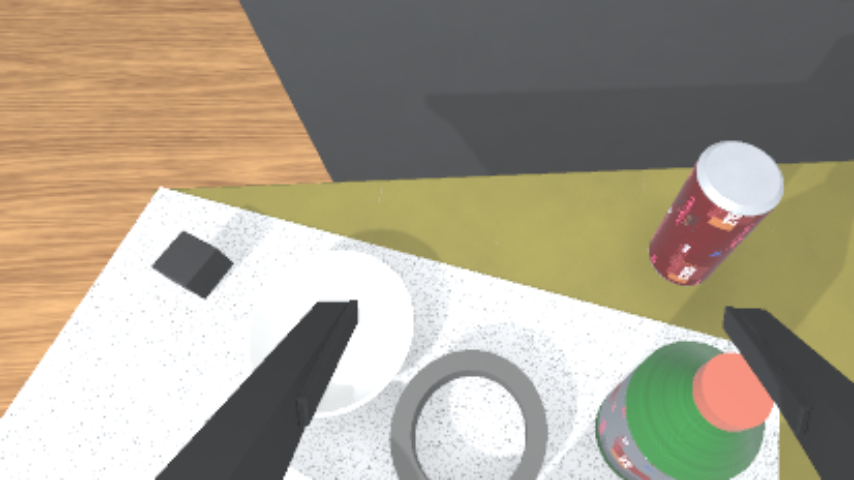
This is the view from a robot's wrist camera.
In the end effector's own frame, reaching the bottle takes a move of 7 cm to the right, 11 cm down and 10 cm forward.
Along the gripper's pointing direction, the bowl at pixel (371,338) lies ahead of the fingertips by 25 cm.
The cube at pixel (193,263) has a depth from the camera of 41 cm.
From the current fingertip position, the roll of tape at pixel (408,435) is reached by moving 7 cm to the left, 20 cm down and 18 cm forward.
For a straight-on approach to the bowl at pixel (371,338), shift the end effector 11 cm to the left and 16 cm down.
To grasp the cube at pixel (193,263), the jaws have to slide left.
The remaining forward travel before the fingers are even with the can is 20 cm.
